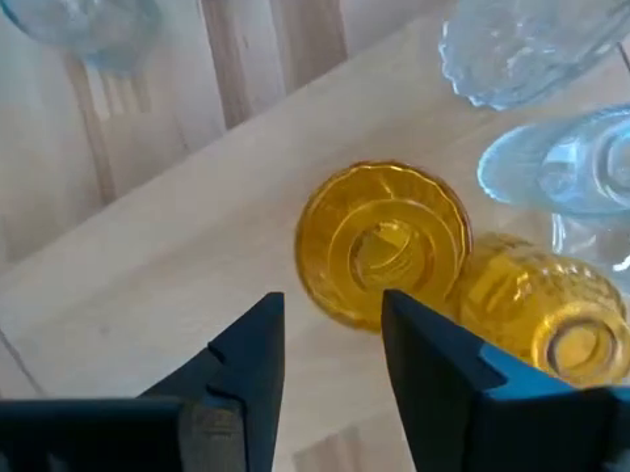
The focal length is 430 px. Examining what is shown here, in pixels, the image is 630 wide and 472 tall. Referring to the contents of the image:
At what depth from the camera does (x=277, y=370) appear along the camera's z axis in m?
0.085

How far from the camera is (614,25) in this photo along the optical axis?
160mm

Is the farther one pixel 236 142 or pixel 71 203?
pixel 71 203

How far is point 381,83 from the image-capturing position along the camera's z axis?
0.238 metres

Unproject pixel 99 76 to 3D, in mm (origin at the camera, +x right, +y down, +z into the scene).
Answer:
(-147, -109, 281)

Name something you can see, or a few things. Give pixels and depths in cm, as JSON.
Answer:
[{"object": "yellow vases", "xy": [383, 261], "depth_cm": 15.9}]

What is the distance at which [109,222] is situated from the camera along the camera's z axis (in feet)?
0.832

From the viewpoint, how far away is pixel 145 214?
25.2 cm

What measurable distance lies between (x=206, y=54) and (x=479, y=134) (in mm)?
179

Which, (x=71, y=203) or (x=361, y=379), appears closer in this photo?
(x=361, y=379)

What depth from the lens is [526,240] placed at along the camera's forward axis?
25.1 centimetres

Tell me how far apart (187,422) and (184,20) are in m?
0.296

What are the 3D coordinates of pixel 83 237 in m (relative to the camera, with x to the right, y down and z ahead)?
(-0.144, 0.001, 0.255)

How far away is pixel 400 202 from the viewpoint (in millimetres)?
157

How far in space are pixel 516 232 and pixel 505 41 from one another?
0.104 meters

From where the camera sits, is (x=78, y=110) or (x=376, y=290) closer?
(x=376, y=290)

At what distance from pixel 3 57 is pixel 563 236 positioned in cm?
37.9

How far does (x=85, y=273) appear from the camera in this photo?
0.259 m
